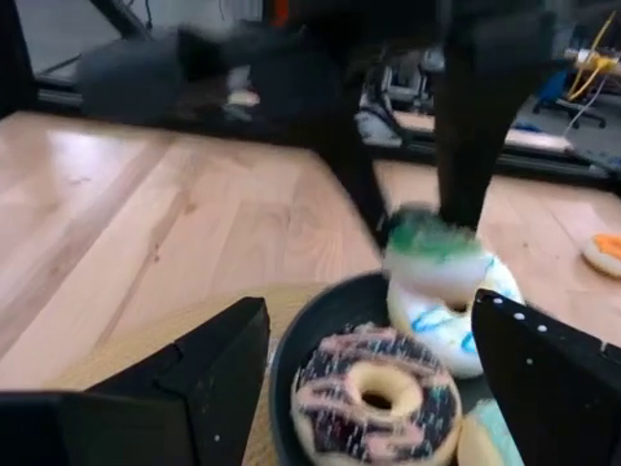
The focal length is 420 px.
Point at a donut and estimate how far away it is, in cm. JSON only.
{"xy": [365, 399], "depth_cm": 20.8}
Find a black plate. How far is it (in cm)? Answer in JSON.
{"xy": [351, 304], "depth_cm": 25.8}
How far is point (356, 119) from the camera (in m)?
0.119
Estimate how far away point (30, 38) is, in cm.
46.2
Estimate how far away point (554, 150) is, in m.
0.557
